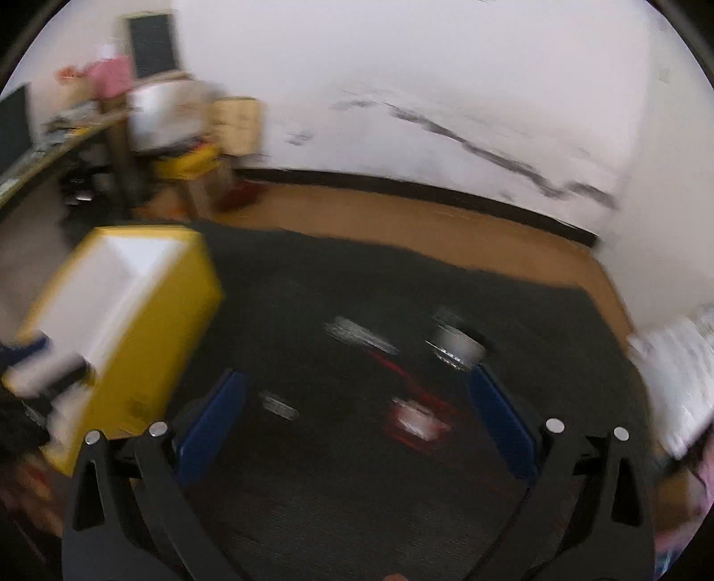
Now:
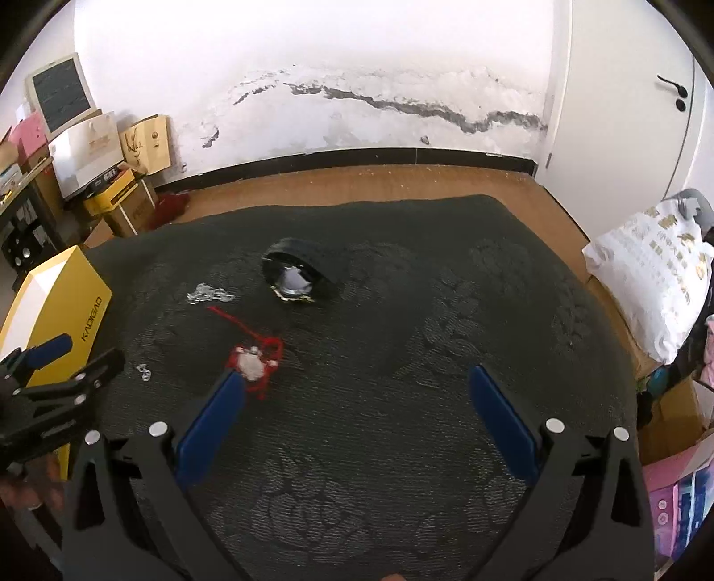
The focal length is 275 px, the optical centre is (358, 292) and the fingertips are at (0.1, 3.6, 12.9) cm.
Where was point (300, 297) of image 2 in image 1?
[466, 368]
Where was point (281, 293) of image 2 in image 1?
[444, 356]
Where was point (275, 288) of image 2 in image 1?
[435, 347]
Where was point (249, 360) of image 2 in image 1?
[419, 418]
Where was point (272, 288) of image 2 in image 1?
[430, 346]
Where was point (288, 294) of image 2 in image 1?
[454, 361]
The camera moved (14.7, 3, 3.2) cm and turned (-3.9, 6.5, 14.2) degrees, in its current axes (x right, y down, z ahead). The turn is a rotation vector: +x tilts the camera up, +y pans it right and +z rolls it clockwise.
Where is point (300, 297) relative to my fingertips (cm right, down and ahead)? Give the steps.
In image 1: (466, 368)
Lens distortion: small
Corrected for the turn = (466, 368) rotated by (3.9, -6.5, -14.2) degrees = (443, 322)
Parallax in x = 443 - 300 = 143 px
Pixels from centre = 443 - 358 = 85 px
Depth = (focal length * move right - pixels from centre * move ahead) / parallax = (275 * 14.7 - 85 * 3.2) / 143 = (4042.5 - 272) / 143 = 3770.5 / 143 = 26.4 cm
Right of the camera = (x - centre x) * depth / focal length = (300 - 358) * 26.4 / 275 = -5.6 cm
Down from the camera = (y - centre y) * depth / focal length = (297 - 292) * 26.4 / 275 = 0.5 cm
From the fingertips = (right, down, depth) - fingertips = (-5.6, 0.5, 26.4) - (0.1, 3.6, 12.9) = (-5.7, -3.1, 13.5) cm
Would the fingertips close on that exact spot? no
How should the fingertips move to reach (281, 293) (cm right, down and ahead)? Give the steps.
In image 1: (444, 356)
Lens distortion: small
Corrected for the turn = (444, 356) rotated by (3.9, -6.5, -14.2) degrees = (420, 317)
Parallax in x = 420 - 281 = 139 px
Pixels from centre = 420 - 358 = 62 px
Depth = (focal length * move right - pixels from centre * move ahead) / parallax = (275 * 14.7 - 62 * 3.2) / 139 = (4042.5 - 198.4) / 139 = 3844.1 / 139 = 27.7 cm
Right of the camera ≈ -8.0 cm
Down from the camera ≈ 0.1 cm
From the fingertips = (right, down, depth) - fingertips = (-8.0, 0.1, 27.7) - (0.1, 3.6, 12.9) = (-8.1, -3.5, 14.8) cm
Would the fingertips close on that exact spot? no
